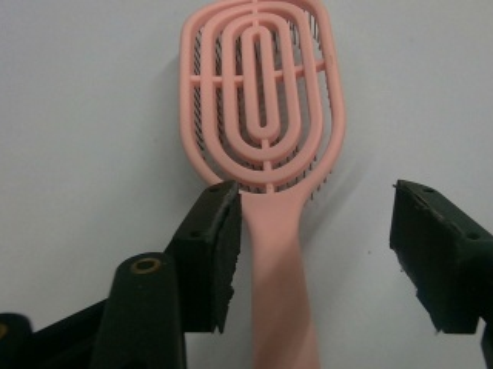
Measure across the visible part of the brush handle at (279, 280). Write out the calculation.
Actual span ≈ 2.0 cm
Edge pixels: (253, 283), (304, 279)
Span in pixels = √((304 − 253)² + (283 − 279)²) = 51 px
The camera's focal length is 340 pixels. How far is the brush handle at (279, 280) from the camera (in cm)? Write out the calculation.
Depth = focal length × actual span ÷ span in pixels = 340 × 2.0 ÷ 51 = 13.3 cm
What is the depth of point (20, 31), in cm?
20.5
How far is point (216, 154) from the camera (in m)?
0.139
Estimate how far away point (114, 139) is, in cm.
18.4
